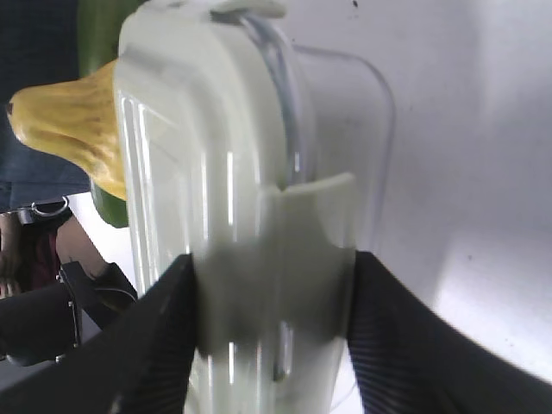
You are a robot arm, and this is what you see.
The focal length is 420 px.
Between the point at (21, 323) and the point at (211, 258), the lens is nearest to the point at (211, 258).
The range from the camera to the point at (431, 141) is 12 cm.
The actual distance between the point at (525, 116) and the point at (32, 182) is close to 33 cm.
Relative to the camera, the point at (209, 59) sits at a depth of 9 cm.
The point at (211, 258) lies at a distance from the point at (141, 354) of about 3 cm.
